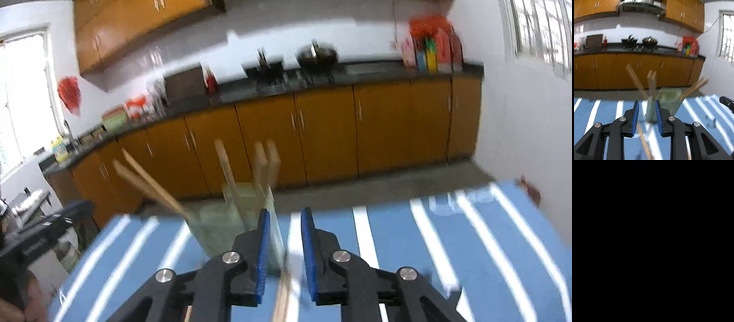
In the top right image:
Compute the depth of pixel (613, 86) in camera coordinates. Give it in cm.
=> About 140.9 centimetres.
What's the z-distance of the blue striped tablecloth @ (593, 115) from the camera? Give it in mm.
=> About 289 millimetres.
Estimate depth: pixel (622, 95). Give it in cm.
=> About 141.2 centimetres.
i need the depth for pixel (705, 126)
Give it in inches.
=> About 13.3 inches.
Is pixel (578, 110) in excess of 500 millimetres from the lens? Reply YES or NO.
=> NO.
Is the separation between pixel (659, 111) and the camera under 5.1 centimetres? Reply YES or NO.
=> NO.
